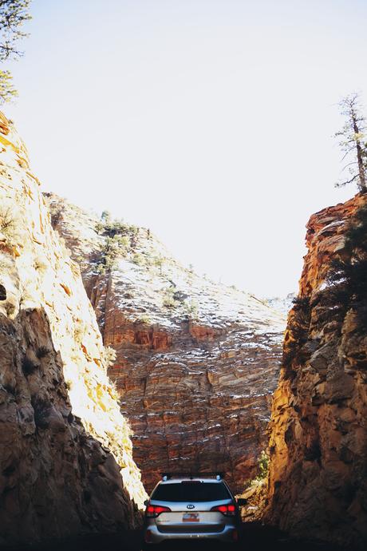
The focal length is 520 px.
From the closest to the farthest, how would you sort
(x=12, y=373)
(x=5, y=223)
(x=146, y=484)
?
(x=12, y=373), (x=5, y=223), (x=146, y=484)

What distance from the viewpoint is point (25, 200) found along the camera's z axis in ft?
67.8

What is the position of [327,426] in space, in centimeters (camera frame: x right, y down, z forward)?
(429, 448, 1559)

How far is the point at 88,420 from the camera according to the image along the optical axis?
2070cm

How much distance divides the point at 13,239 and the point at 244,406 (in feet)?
112

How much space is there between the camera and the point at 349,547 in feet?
36.8

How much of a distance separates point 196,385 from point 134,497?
976 inches

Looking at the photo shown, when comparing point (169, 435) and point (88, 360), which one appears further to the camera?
point (169, 435)

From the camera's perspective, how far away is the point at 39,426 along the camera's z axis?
1441cm

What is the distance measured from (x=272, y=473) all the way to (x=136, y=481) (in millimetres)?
7075

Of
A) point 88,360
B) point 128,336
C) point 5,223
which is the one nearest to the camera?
point 5,223

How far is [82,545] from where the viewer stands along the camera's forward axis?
461 inches

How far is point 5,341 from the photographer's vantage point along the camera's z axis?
1306 centimetres

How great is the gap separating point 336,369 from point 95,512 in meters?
8.80

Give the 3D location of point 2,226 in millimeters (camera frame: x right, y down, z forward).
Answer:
(-5637, -1531, 16344)

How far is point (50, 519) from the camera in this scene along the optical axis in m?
12.8

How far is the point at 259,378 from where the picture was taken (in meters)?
48.3

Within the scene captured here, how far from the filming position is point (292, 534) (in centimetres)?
1432

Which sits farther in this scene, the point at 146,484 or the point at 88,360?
the point at 146,484

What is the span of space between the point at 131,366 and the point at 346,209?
31.6 metres

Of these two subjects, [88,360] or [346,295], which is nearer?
[346,295]

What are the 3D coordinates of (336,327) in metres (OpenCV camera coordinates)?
(5.07, 1.71, 17.38)

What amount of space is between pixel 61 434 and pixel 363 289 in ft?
32.4
